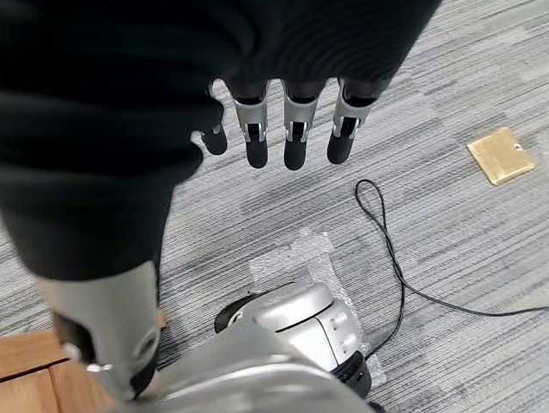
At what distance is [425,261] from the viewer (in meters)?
0.585

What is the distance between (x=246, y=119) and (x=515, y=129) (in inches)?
32.03

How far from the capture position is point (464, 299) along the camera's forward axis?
22.01 inches

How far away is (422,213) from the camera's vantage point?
61.5 centimetres

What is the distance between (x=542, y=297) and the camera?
21.60 inches

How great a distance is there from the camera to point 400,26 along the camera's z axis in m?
0.066

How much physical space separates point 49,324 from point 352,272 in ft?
2.267

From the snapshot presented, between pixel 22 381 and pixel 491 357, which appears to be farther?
pixel 491 357

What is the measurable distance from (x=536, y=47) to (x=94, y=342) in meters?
1.133

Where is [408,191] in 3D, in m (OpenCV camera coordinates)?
(0.318, -0.036, 0.632)

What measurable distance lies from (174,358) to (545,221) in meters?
0.878

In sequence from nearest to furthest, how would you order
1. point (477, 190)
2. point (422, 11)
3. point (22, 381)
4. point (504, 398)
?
point (422, 11) → point (22, 381) → point (504, 398) → point (477, 190)

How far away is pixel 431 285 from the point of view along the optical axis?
571mm

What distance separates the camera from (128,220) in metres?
0.063

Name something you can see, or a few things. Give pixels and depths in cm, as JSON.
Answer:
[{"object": "brass-coloured square plate", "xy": [500, 154], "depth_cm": 64.4}]

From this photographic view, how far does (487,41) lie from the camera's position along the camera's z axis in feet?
2.437

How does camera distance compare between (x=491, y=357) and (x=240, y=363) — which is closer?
(x=240, y=363)

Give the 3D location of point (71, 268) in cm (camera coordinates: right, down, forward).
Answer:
(-5.6, 1.7, 7.0)
